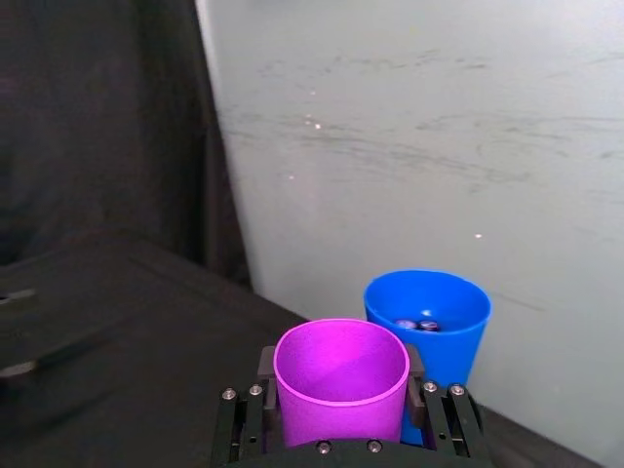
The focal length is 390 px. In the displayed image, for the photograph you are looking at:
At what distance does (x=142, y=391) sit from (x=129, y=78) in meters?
0.603

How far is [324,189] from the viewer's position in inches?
30.40

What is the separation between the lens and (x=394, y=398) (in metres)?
0.129

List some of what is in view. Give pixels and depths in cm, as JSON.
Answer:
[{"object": "purple cup", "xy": [340, 375], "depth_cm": 17.1}, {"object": "blue cup", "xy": [434, 318], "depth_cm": 22.9}]

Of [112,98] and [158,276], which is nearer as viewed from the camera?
[158,276]

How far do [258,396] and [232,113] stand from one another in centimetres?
84.5

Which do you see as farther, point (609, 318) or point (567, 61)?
point (609, 318)

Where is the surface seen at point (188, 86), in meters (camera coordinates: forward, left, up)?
(0.831, 0.267, 0.323)

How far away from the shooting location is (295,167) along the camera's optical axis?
80.8 centimetres

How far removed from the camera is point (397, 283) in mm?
225

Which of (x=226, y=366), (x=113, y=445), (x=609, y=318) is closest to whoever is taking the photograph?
(x=113, y=445)

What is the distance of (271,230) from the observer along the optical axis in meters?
0.946

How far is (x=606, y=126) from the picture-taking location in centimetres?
42.7

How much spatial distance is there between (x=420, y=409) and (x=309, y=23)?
676 millimetres

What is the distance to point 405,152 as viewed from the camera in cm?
61.5

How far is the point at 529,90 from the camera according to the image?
466mm

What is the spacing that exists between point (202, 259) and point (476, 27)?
76.3 centimetres

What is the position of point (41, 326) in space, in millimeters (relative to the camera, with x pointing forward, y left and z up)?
(493, 350, -118)
